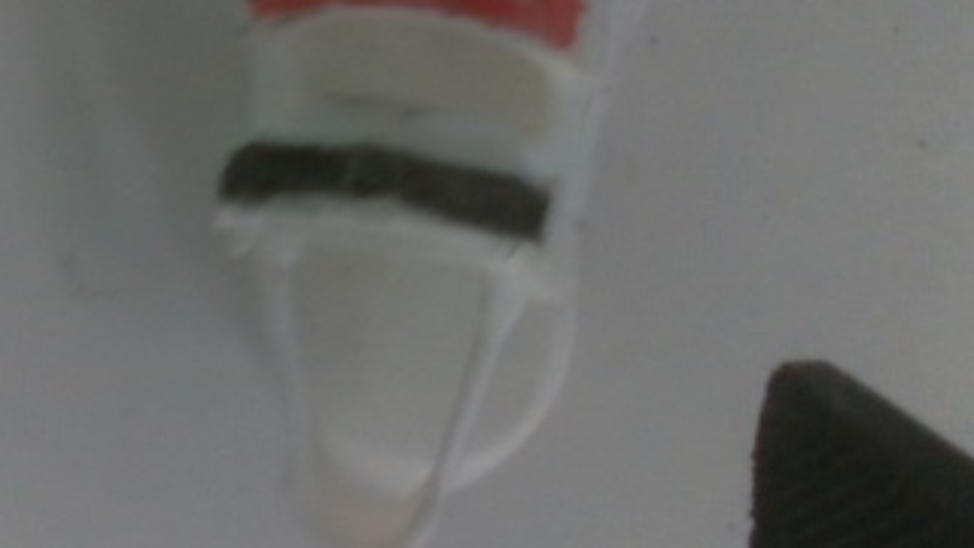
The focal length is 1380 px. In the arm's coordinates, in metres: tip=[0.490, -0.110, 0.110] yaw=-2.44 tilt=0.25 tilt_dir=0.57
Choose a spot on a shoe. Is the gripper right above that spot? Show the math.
Shoe: at (424, 47)
Where the gripper would land: (415, 277)
Offset right in the image ≈ 0.001 m
Offset up in the image ≈ 0.026 m
Image right, in the arm's axes = (cos(yaw), sin(yaw)) = (cos(-2.44), sin(-2.44)) = (-0.764, -0.645)
Image up, in the arm's axes = (-sin(yaw), cos(yaw)) = (0.645, -0.764)
Move = offset right * image right + offset up * image up = 0.001 * (-0.764, -0.645) + 0.026 * (0.645, -0.764) = (0.016, -0.021) m
Goal = tip + move = (0.490, -0.110) + (0.016, -0.021) = (0.506, -0.131) m
Length of the move = sqrt(0.016^2 + (-0.021)^2) = 0.026 m
Lined up (within 0.02 m)? 0.026 >= 0.02, so no
